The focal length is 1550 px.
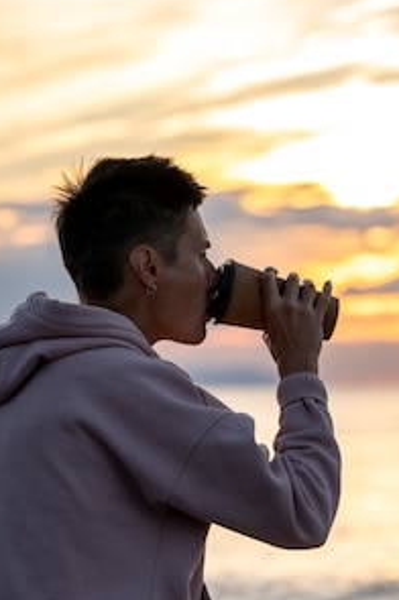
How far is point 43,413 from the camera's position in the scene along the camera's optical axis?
3808mm

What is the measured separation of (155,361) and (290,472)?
0.43m

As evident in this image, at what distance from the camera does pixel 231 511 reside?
373 cm

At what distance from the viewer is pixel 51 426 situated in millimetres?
3789

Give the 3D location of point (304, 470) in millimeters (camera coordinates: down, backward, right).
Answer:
(426, -3859, 261)

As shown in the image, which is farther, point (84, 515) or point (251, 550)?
point (251, 550)

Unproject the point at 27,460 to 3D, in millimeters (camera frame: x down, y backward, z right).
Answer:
(394, -3798, -421)

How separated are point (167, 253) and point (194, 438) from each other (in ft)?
1.77

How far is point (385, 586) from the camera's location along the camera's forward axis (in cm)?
1838

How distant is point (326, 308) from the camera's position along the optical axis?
14.0 ft

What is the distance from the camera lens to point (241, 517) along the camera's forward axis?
3734 mm

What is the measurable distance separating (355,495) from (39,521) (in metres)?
32.8

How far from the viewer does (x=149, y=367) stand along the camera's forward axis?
3.81 metres

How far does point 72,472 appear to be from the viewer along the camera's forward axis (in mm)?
3776

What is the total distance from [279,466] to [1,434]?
698mm

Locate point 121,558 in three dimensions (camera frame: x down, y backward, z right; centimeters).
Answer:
(63, -375, -19)

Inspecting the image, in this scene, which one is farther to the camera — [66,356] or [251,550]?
[251,550]

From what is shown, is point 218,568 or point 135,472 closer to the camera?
point 135,472

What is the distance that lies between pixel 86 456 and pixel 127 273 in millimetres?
509

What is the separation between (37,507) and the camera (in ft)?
12.4

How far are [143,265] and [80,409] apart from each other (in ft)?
1.43
